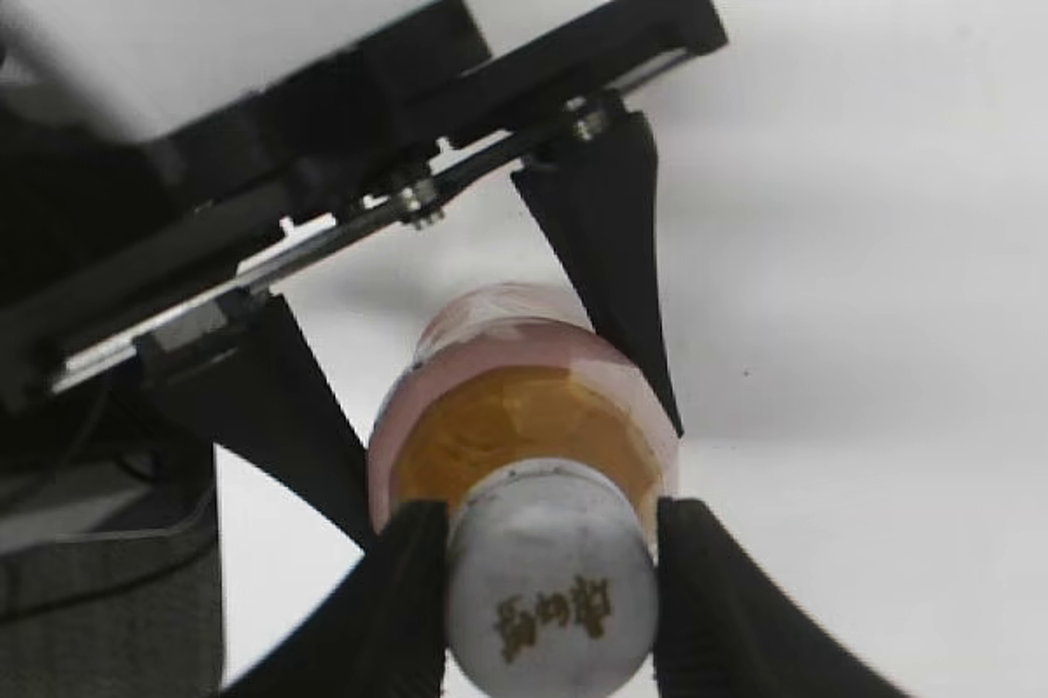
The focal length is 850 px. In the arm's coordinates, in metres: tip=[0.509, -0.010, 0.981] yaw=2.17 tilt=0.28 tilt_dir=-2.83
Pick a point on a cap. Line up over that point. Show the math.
Cap: at (551, 602)
Going straight down, the gripper lands at: (554, 566)
Gap right in the picture ≈ -0.002 m
Gap up in the picture ≈ 0.002 m
Picture right, in the arm's axes = (cos(yaw), sin(yaw)) = (cos(2.17), sin(2.17)) = (-0.564, 0.826)
Picture up, in the arm's axes = (-sin(yaw), cos(yaw)) = (-0.826, -0.564)
Move = gap right × picture right + gap up × picture up = -0.002 × (-0.564, 0.826) + 0.002 × (-0.826, -0.564) = (-0.001, -0.003) m
New position = tip + move = (0.509, -0.010) + (-0.001, -0.003) = (0.508, -0.013) m
Length of the move = √((-0.001)² + (-0.003)²) = 0.003 m
Lined up before the move (within 0.02 m)? 0.003 < 0.02, so yes
